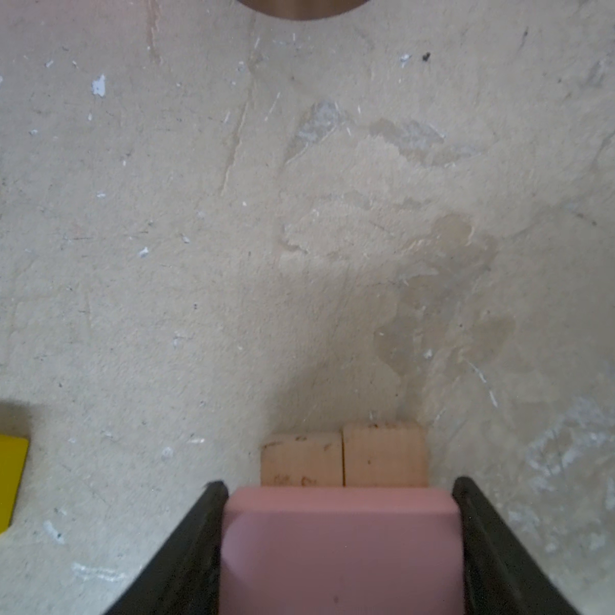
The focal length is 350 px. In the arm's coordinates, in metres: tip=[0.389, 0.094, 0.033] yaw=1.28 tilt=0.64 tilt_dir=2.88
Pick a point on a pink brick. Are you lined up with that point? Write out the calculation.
Pink brick: at (340, 549)
Going straight down, the gripper lands at: (330, 503)
Gap right in the image ≈ 0.002 m
Gap up in the image ≈ -0.005 m
Image right, in the arm's axes = (cos(yaw), sin(yaw)) = (cos(1.28), sin(1.28)) = (0.287, 0.958)
Image up, in the arm's axes = (-sin(yaw), cos(yaw)) = (-0.958, 0.287)
Move = gap right × image right + gap up × image up = 0.002 × (0.287, 0.958) + (-0.005) × (-0.958, 0.287) = (0.005, 0.000) m
Goal = tip + move = (0.389, 0.094) + (0.005, 0.000) = (0.394, 0.094) m
Length of the move = √(0.005² + 0.000²) = 0.005 m
Lined up (within 0.02 m)? 0.005 < 0.02, so yes
